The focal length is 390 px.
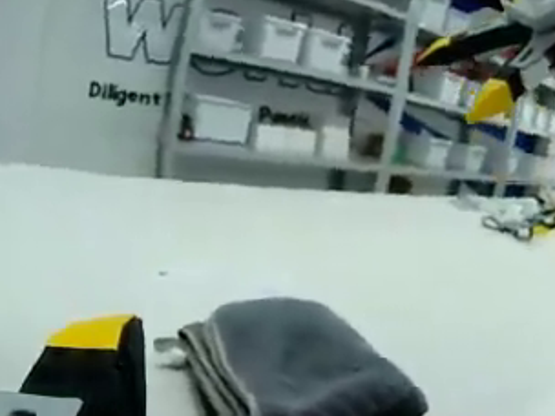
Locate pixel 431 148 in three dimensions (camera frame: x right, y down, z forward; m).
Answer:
(1.290, -0.488, 3.048)

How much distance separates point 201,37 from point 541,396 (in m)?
2.320

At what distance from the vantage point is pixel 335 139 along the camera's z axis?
2.825m

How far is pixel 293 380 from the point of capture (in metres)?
0.288

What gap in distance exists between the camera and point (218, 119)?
2447 millimetres

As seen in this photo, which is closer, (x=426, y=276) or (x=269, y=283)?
(x=269, y=283)

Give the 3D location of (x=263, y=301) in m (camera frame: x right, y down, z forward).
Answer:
(-0.017, 0.101, 0.410)

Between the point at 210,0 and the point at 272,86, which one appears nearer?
the point at 210,0

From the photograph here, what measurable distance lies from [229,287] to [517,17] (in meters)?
0.508

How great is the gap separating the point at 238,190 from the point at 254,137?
1556mm

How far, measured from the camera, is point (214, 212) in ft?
2.916

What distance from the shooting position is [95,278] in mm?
493

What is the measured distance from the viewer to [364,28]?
300.7 cm

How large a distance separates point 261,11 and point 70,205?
241.5 centimetres

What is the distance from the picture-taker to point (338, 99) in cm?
314.9

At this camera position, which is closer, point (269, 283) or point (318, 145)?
point (269, 283)

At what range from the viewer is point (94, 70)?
234.5cm

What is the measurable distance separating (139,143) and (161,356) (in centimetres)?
250.2

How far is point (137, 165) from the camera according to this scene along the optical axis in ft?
8.789

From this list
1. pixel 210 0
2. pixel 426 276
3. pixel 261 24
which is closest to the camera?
pixel 426 276

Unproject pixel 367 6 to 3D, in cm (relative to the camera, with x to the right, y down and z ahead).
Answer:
(58.0, -138.2, 235.4)

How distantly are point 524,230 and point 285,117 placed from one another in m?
2.286

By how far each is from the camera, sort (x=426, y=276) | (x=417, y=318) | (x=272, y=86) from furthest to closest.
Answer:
1. (x=272, y=86)
2. (x=426, y=276)
3. (x=417, y=318)
